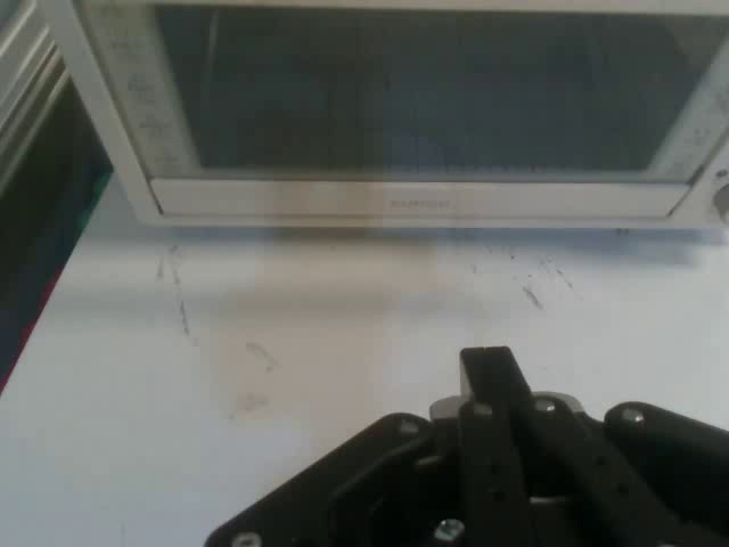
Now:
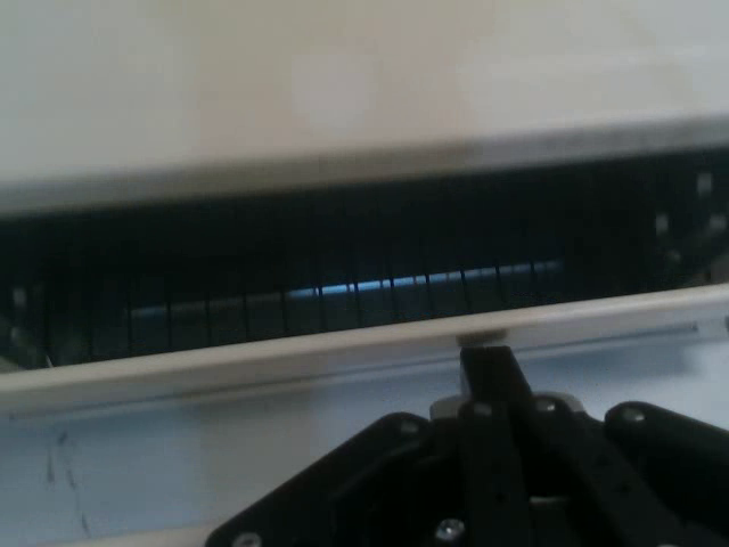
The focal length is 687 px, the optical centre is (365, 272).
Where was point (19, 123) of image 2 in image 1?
out of view
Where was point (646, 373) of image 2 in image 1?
[650, 262]
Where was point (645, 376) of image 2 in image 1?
[649, 264]
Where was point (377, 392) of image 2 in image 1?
[424, 249]
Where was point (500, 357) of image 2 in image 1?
on the gripper
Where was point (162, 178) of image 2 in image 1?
out of view
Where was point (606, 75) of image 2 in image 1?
out of view
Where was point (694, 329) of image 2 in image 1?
[694, 236]
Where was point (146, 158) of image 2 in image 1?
out of view
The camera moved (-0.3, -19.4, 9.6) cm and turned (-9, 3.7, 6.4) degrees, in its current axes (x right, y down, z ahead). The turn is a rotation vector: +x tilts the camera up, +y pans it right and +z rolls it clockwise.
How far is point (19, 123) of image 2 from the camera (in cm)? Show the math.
Match in image 1: out of view, so can't triangulate
Depth by eye ~ 17.3 cm
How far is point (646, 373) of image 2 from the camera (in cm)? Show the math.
Match in image 1: (650, 262)
Lens distortion: small
With the camera's turn undone = (650, 262) rotated by (9, -3.7, -6.4) degrees = (595, 125)
Disparity in y = 125 - 373 = -248 px
Pixels from centre = 125 - 272 = -147 px
Depth = (focal length * move down - pixels from centre * move ahead) / disparity = (687 * (-19.4) - (-147) * 9.6) / (-248) = (-13327.8 - (-1411.2)) / (-248) = -11916.6 / (-248) = 48.1 cm
